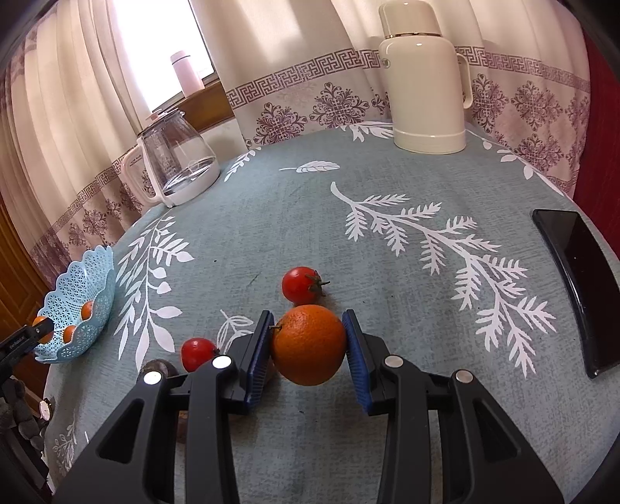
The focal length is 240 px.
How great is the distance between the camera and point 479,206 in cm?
18.5

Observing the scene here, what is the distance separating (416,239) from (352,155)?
0.699 feet

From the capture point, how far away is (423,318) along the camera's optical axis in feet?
0.43

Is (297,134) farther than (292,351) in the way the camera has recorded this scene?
Yes

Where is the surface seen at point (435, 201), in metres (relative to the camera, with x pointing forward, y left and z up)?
(0.209, -0.127, 0.054)

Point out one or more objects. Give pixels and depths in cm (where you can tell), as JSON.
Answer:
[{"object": "basket", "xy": [78, 310]}, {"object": "kettle", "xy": [176, 159], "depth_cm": 42.8}]

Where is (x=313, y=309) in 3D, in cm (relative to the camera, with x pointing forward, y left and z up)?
(10.2, -0.2, -2.4)

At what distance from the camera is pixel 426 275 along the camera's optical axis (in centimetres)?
15.4

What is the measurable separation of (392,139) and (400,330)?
0.36 meters

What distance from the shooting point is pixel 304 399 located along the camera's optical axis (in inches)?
4.70

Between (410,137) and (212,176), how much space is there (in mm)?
390

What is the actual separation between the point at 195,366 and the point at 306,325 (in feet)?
0.32

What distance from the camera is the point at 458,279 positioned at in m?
0.14

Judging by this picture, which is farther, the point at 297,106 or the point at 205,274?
the point at 297,106

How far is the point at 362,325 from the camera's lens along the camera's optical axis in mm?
143

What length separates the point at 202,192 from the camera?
1.457ft

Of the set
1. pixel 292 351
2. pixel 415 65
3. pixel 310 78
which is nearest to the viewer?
pixel 292 351

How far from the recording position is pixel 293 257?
8.36 inches
